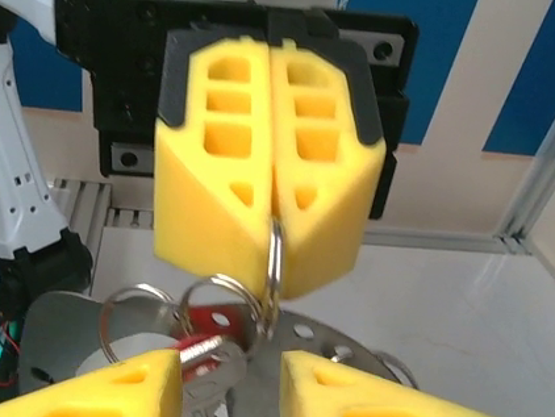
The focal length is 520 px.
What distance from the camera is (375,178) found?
4.46 inches

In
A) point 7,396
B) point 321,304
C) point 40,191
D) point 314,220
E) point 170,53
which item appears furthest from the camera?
point 321,304

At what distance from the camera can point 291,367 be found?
0.085 meters

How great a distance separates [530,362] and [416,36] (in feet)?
2.142

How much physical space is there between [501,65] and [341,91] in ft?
2.516

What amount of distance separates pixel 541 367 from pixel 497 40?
1.486 feet

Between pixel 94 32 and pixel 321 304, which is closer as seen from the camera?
pixel 94 32

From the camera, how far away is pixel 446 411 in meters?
0.073

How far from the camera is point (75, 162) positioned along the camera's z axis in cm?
78.5

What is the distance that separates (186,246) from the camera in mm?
109

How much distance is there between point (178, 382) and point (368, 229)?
843 mm

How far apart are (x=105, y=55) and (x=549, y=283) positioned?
86.1 cm

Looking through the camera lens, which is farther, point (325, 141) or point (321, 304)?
point (321, 304)

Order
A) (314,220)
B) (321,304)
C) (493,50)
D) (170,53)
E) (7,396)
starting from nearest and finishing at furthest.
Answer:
(314,220) < (170,53) < (7,396) < (321,304) < (493,50)

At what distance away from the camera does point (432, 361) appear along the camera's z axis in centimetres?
66.5

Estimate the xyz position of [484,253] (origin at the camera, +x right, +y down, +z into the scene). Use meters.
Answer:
(0.352, 0.076, 0.926)

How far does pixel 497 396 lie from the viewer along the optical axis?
64.4cm

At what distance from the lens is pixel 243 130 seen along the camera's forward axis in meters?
0.111

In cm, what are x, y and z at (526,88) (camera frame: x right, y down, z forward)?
(38.3, -18.6, 83.1)

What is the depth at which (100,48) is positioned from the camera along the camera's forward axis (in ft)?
0.477

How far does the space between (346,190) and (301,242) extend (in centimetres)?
1.6

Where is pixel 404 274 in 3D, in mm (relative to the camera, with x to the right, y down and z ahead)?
(186, 97, 794)

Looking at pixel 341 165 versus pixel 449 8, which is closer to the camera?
pixel 341 165
